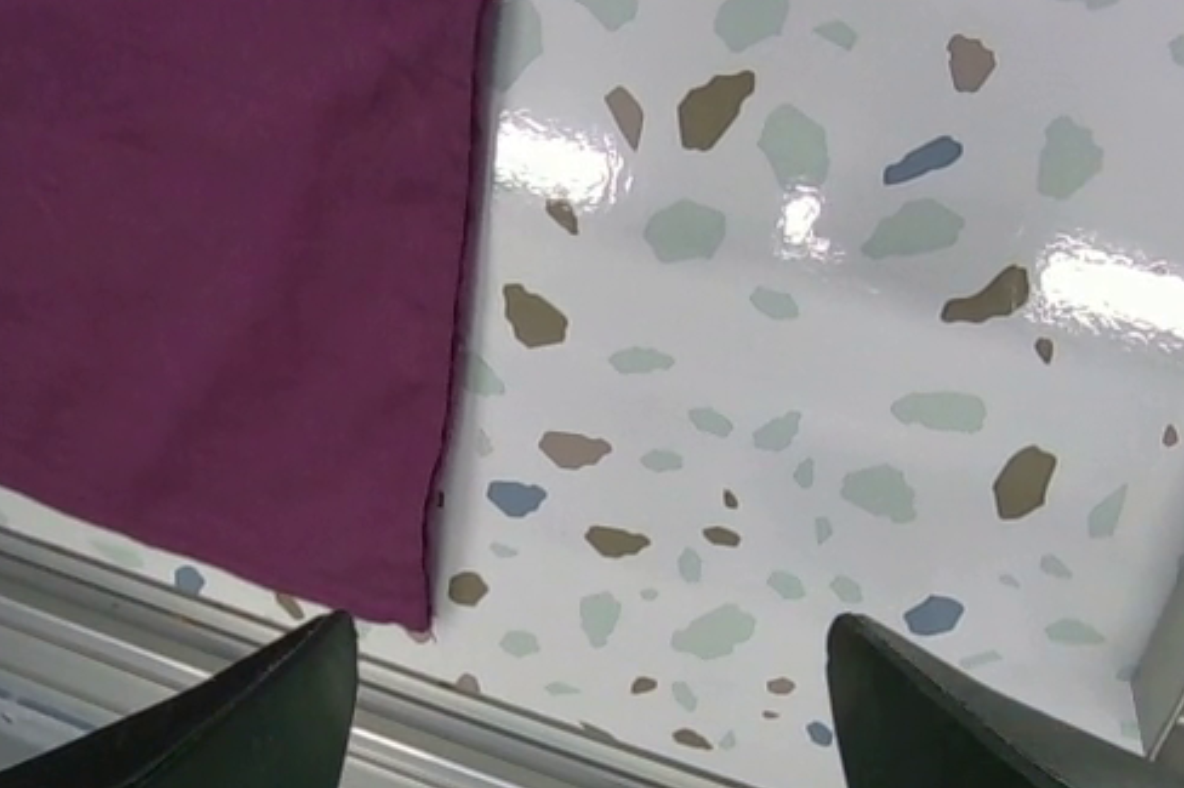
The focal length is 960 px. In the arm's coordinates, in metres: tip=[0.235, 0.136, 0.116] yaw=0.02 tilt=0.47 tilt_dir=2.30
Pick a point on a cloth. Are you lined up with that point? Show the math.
Cloth: at (195, 141)
Spot straight below the gripper: (733, 383)
Error right in the image ≈ -0.145 m
Error up in the image ≈ 0.052 m
Image right, in the arm's axes = (cos(yaw), sin(yaw)) = (cos(0.02), sin(0.02)) = (1.000, 0.020)
Image up, in the arm's axes = (-sin(yaw), cos(yaw)) = (-0.020, 1.000)
Move = error right * image right + error up * image up = -0.145 * (1.000, 0.020) + 0.052 * (-0.020, 1.000) = (-0.146, 0.049) m
Target = tip + move = (0.235, 0.136) + (-0.146, 0.049) = (0.089, 0.185) m
Distance to move = sqrt((-0.146)^2 + 0.049^2) = 0.154 m
Lined up (within 0.02 m)? 0.154 >= 0.02, so no
